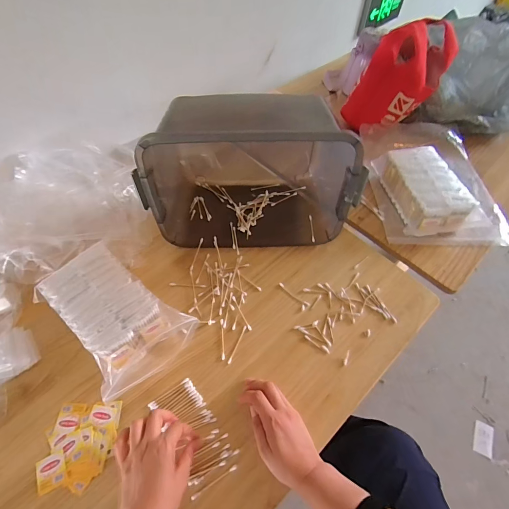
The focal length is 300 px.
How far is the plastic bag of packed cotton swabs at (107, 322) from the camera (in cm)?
52.3
